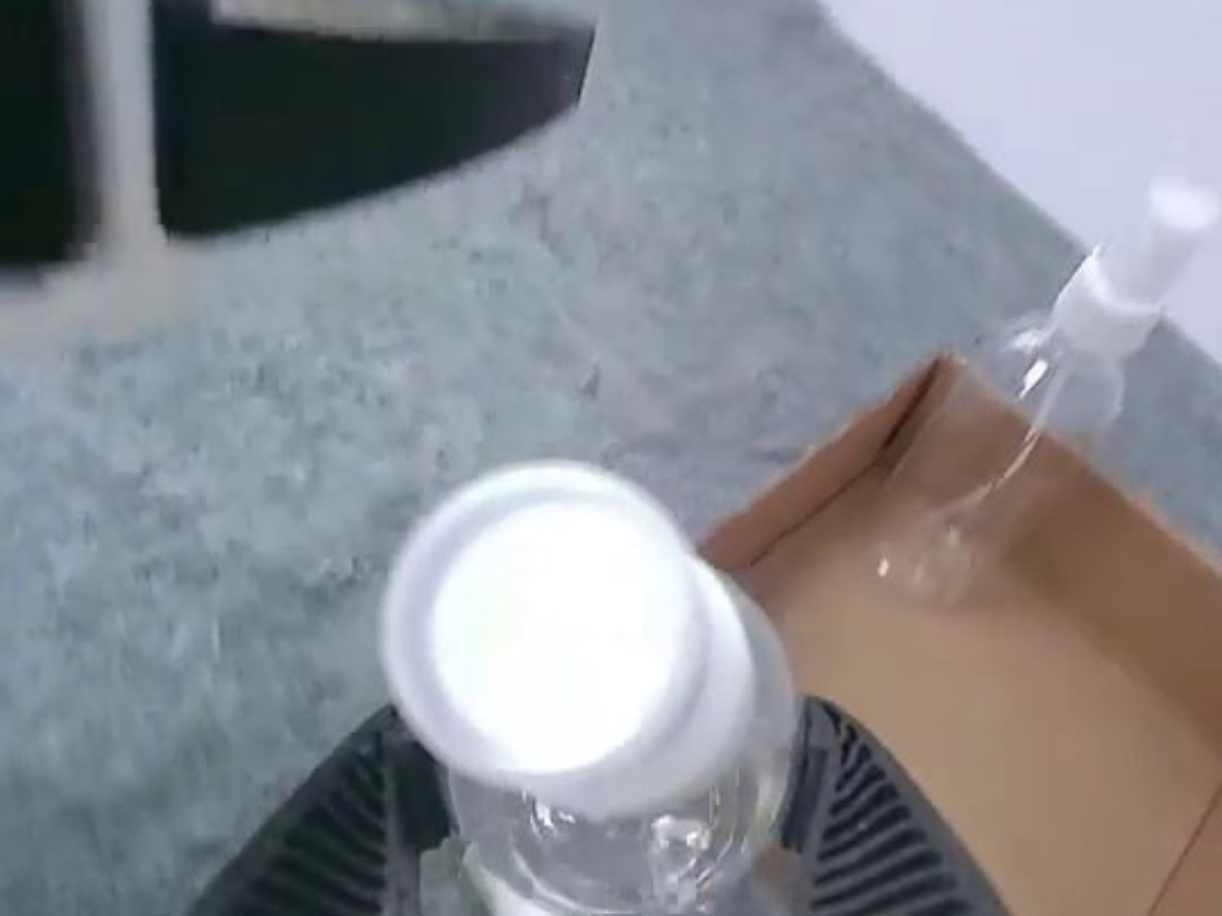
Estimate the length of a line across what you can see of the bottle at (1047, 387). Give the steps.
Physical size ≈ 3.9 cm
Edges: (991, 339), (1101, 434)
Apparent size = √((1101 - 991)² + (434 - 339)²) = 145 px
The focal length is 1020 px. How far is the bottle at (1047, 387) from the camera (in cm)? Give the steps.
Depth = focal length · physical size / apparent size = 1020 · 3.9 / 145 = 27.4 cm
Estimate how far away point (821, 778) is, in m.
0.11
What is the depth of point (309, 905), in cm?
8.9
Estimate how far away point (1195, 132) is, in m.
0.43
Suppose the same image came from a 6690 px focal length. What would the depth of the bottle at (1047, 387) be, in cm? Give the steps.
Depth = focal length · physical size / apparent size = 6690 · 3.9 / 145 = 179.9 cm
